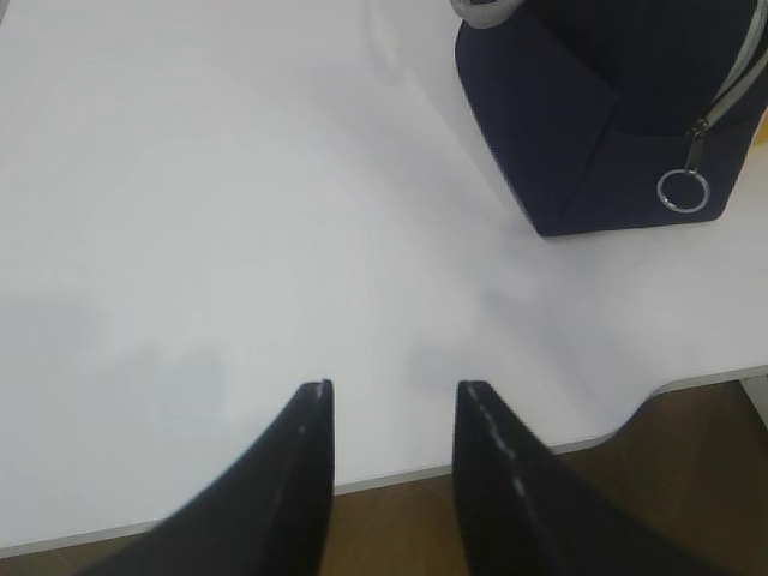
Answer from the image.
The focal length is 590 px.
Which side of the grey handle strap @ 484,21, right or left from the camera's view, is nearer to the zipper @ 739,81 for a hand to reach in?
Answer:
right
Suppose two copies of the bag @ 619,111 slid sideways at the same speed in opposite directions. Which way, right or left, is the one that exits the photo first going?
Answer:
right
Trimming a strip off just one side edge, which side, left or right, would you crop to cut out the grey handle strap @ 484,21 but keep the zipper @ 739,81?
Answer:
left
